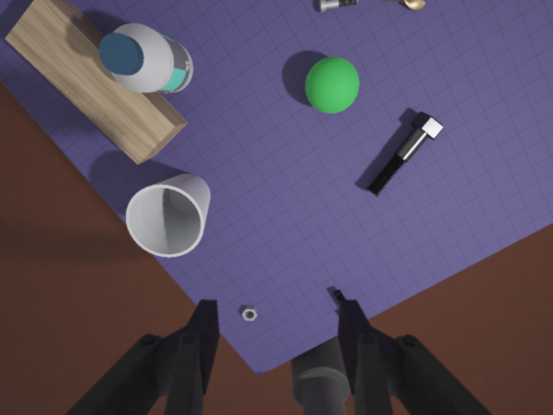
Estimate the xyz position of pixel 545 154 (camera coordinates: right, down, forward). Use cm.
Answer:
(33.2, -6.6, 40.9)

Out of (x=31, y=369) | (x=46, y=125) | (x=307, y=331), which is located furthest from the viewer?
(x=31, y=369)

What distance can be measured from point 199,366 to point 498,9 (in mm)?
450

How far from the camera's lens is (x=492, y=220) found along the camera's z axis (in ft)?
1.435

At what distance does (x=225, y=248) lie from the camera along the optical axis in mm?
451

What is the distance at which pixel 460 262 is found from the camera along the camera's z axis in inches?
18.02

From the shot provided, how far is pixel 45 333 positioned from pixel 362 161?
1645 mm

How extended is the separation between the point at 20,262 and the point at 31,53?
4.413ft

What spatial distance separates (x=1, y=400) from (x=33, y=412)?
155 millimetres

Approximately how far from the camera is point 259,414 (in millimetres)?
1607

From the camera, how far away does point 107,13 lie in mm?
359

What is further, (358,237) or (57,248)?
(57,248)

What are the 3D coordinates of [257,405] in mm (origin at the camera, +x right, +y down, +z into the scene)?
(-93, 951, 1589)

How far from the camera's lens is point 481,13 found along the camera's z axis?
14.15 inches

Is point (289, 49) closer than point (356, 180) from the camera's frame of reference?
Yes

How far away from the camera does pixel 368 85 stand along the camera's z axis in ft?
1.257

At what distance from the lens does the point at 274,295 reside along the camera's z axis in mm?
475
